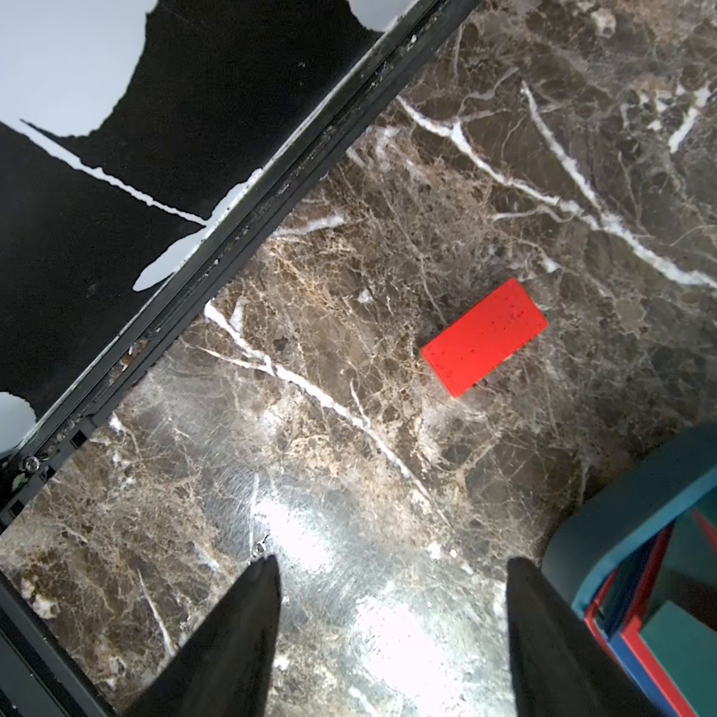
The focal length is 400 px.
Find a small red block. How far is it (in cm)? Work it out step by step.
Position in the image: (506, 319)
Opposite edges: (437, 374), (531, 300)
Size in pixels = √((531 - 437)² + (374 - 300)²) = 120 px
True size ≈ 5.7 cm
Depth = focal length · true size / size in pixels = 400 · 5.7 / 120 = 19.0 cm
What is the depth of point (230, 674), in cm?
6.9
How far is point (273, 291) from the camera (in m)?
0.237
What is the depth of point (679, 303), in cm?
22.1
